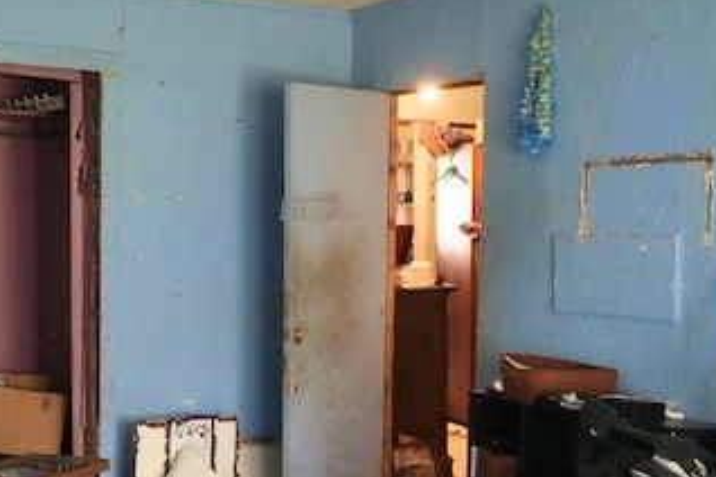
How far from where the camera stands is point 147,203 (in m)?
5.25

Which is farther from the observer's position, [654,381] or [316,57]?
[316,57]

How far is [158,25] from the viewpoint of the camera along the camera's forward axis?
5.30m

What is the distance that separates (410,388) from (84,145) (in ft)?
7.38

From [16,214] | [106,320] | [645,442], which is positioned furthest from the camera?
[16,214]

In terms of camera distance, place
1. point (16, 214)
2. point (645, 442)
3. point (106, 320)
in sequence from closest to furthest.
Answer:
point (645, 442)
point (106, 320)
point (16, 214)

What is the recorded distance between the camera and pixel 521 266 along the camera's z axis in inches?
191

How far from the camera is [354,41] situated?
5927 millimetres

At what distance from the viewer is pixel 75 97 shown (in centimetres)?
515

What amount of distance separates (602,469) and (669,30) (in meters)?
1.77

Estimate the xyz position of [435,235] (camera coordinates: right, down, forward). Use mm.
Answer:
(556, -19, 7978)

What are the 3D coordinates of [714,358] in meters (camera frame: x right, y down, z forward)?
(1.29, 0.44, 4.06)

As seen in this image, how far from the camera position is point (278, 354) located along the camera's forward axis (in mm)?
5660

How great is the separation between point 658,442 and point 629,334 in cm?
110

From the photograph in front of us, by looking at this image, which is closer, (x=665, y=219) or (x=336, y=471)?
(x=665, y=219)

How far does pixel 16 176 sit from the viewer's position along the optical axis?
616 cm

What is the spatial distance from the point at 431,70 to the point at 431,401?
184cm

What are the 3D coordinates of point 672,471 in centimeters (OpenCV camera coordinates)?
(92, 69, 325)

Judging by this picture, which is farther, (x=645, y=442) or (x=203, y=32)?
(x=203, y=32)

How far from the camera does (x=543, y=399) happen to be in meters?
4.12

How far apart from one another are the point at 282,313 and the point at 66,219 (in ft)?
4.51

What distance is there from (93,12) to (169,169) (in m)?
0.83

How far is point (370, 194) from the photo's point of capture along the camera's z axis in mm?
5512
